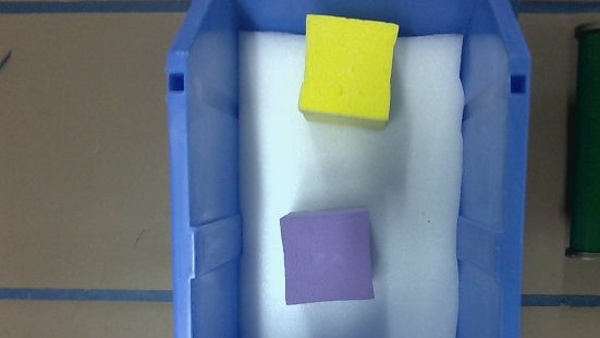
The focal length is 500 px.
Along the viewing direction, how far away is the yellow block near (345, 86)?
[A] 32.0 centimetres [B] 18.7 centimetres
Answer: [A] 32.0 centimetres
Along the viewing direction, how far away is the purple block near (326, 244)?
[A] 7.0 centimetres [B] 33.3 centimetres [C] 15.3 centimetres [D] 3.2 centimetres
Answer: [B] 33.3 centimetres
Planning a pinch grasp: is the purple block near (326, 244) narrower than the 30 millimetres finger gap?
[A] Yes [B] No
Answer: [B] No
